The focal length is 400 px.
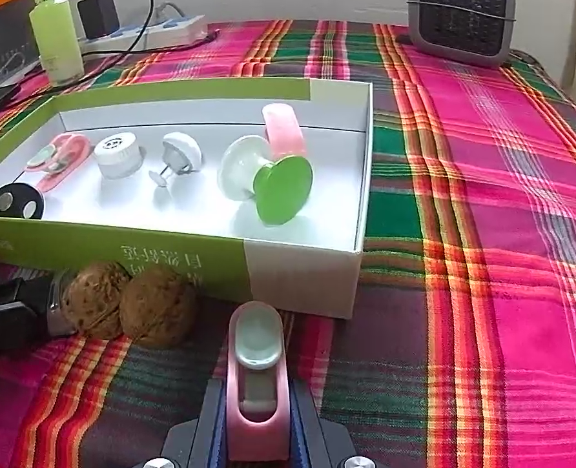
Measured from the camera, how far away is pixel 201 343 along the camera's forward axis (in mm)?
141

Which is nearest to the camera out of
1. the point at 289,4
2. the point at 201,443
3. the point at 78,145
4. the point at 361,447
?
the point at 201,443

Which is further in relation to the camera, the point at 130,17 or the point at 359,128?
the point at 130,17

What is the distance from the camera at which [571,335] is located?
0.134 m

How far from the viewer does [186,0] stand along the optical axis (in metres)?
0.583

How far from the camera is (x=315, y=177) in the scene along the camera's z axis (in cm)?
21.2

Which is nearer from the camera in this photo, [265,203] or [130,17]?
[265,203]

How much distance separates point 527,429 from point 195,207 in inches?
7.02

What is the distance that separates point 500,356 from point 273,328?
0.288 feet

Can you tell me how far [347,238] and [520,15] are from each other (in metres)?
0.630

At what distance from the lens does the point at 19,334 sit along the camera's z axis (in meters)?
0.121

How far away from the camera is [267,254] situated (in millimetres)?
129

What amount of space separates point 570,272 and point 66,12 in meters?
0.521

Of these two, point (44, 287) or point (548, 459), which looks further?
point (44, 287)

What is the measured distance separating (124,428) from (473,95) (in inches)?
13.98

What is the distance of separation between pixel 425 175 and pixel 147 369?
0.567ft

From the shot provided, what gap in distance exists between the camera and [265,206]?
6.67 inches

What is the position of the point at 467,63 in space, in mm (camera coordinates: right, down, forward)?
(203, -197, 388)

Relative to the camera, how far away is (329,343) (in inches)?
5.47

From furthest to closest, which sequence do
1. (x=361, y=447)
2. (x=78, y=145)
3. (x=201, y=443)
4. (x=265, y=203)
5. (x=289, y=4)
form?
1. (x=289, y=4)
2. (x=78, y=145)
3. (x=265, y=203)
4. (x=361, y=447)
5. (x=201, y=443)

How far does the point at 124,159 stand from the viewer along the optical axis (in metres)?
0.218

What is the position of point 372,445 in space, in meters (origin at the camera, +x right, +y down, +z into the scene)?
(0.028, 0.065, 0.110)

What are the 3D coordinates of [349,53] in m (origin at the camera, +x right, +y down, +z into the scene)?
(0.067, -0.194, 0.393)
